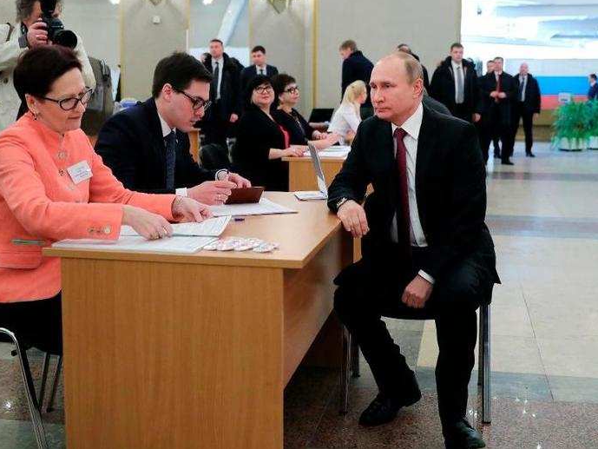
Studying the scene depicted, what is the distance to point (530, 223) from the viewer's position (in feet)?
21.7

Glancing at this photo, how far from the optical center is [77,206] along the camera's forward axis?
1.98m

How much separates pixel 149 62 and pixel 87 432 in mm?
10918

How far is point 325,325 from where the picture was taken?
3205 millimetres

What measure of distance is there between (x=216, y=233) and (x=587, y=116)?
14.4 meters

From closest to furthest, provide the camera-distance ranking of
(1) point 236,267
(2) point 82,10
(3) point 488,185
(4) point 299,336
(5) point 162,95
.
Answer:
(1) point 236,267, (4) point 299,336, (5) point 162,95, (3) point 488,185, (2) point 82,10

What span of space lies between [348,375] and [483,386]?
1.55 feet

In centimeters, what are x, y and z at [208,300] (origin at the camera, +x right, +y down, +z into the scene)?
(-23, 19, 191)

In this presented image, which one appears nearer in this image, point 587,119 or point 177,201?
point 177,201

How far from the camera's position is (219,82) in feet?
33.2

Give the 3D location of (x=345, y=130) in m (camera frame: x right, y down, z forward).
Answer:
(0.41, -0.83, 6.74)

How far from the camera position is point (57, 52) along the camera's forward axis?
208 centimetres

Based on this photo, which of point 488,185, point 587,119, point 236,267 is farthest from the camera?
point 587,119

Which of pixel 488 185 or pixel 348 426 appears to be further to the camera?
pixel 488 185

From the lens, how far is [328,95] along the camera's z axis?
1244 centimetres

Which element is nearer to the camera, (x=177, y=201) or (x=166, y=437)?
(x=166, y=437)

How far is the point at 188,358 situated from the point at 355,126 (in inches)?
194

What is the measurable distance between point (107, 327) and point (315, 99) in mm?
10793

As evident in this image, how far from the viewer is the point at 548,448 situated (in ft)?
8.04

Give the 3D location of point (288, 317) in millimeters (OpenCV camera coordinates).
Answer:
(-29, 262, 2160)

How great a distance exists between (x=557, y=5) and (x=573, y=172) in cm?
1009

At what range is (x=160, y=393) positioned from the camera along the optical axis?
1.99 m

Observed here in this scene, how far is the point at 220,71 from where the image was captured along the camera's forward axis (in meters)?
10.2
